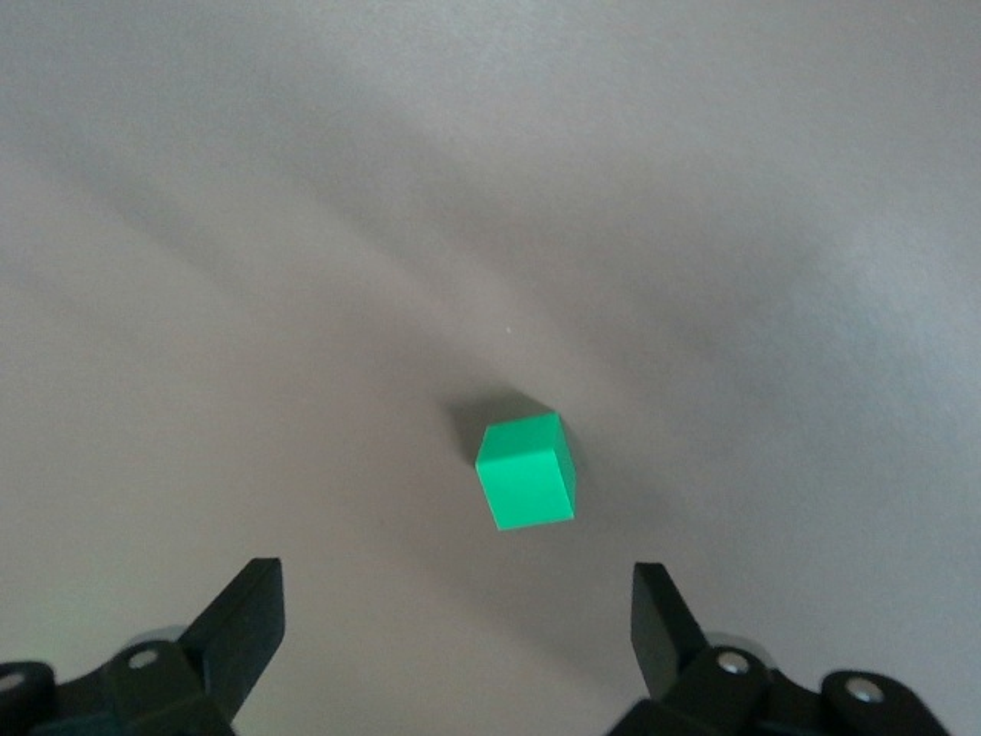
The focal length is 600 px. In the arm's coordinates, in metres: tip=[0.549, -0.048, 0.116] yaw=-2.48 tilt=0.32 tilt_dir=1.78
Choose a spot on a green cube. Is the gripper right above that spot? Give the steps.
Green cube: pixel (524, 471)
Going straight down, the gripper lands at: (501, 445)
Gap right in the image ≈ 0.011 m
Gap up in the image ≈ -0.007 m
Image right, in the arm's axes = (cos(yaw), sin(yaw)) = (cos(-2.48), sin(-2.48)) = (-0.789, -0.614)
Image up, in the arm's axes = (-sin(yaw), cos(yaw)) = (0.614, -0.789)
Move = gap right * image right + gap up * image up = 0.011 * (-0.789, -0.614) + (-0.007) * (0.614, -0.789) = (-0.013, -0.001) m
Target = tip + move = (0.549, -0.048) + (-0.013, -0.001) = (0.536, -0.049) m
Length of the move = sqrt((-0.013)^2 + (-0.001)^2) = 0.013 m
Lined up (within 0.02 m)? 0.013 < 0.02, so yes
